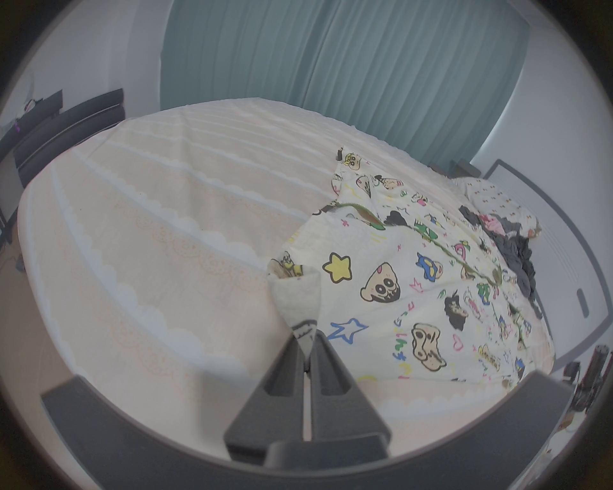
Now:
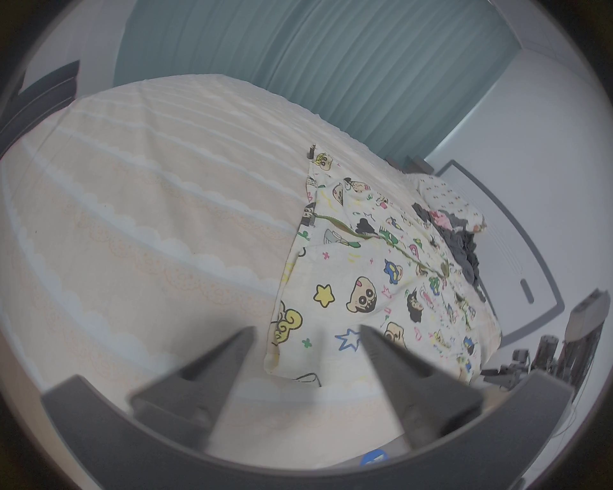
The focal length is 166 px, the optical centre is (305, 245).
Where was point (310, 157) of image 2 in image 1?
[339, 159]
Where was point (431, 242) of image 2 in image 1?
[480, 245]
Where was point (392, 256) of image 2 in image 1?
[429, 250]
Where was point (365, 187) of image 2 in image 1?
[397, 183]
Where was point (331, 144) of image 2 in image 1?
[364, 149]
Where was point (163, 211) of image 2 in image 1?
[186, 197]
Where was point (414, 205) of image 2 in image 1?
[460, 208]
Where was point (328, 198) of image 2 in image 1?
[352, 188]
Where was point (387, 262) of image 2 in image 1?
[421, 256]
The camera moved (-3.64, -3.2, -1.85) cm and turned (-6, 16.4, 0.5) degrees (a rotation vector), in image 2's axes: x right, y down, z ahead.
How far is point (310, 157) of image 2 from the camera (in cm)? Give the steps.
Match in image 1: (339, 159)
Lens distortion: too large to triangulate
Estimated depth ~ 35.1 cm
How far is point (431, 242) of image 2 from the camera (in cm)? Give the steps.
Match in image 1: (480, 245)
Lens distortion: too large to triangulate
Estimated depth ~ 43.7 cm
